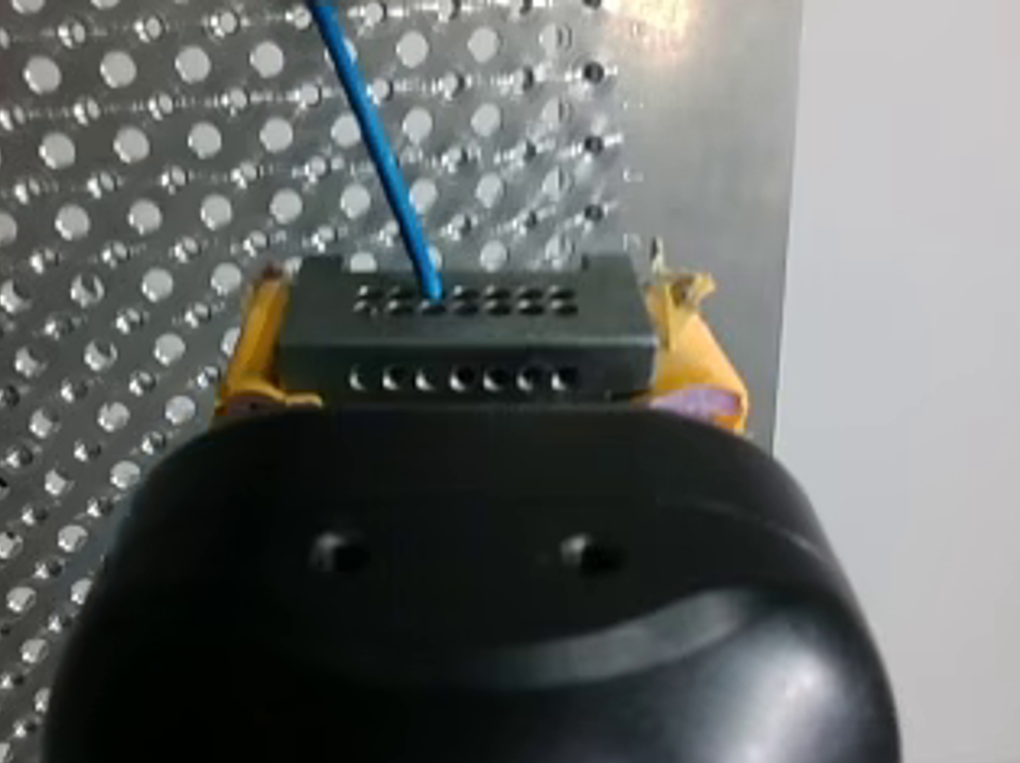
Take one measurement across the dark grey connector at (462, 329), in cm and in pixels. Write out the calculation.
Real span ≈ 4.2 cm
Endpoints: (280, 329), (651, 329)
Span in pixels = 651 - 280 = 371 px
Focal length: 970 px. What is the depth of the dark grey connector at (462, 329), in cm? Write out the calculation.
Depth = focal length · real span / span in pixels = 970 · 4.2 / 371 = 11.0 cm
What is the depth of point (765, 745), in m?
0.064
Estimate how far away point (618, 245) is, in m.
0.298
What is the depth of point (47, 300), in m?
0.284
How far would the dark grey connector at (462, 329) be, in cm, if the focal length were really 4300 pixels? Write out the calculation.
Depth = focal length · real span / span in pixels = 4300 · 4.2 / 371 = 48.7 cm
